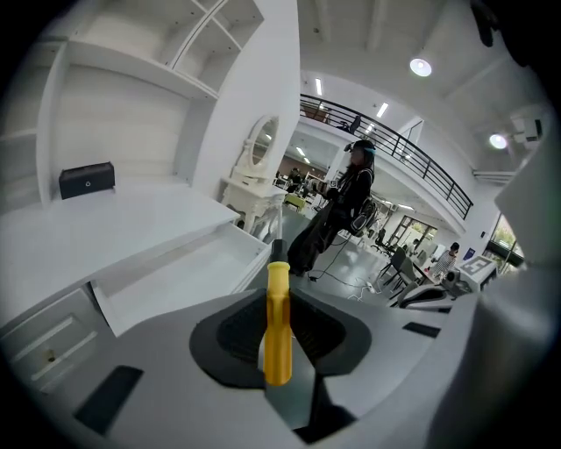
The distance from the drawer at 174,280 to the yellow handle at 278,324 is 15.8 in.
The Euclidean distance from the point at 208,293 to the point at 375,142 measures 184.2 in.
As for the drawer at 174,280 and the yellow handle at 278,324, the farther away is the drawer.
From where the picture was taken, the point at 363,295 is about 64.7 in away.
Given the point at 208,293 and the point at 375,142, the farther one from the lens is the point at 375,142.
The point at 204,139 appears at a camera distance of 22.3 in.
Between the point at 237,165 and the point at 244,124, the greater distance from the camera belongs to the point at 237,165.
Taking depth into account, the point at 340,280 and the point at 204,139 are 90.2 in apart.
